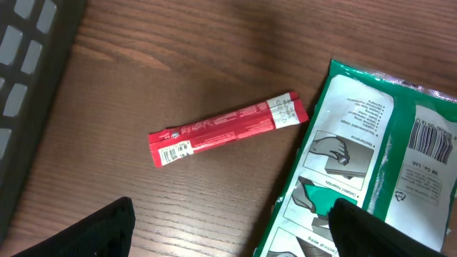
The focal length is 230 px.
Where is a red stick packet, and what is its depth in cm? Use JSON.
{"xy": [176, 142], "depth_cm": 22.5}
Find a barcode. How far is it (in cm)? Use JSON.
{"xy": [430, 142], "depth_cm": 20.2}
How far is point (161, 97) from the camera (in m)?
0.24
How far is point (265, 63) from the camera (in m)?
0.24
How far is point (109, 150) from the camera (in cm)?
23.1
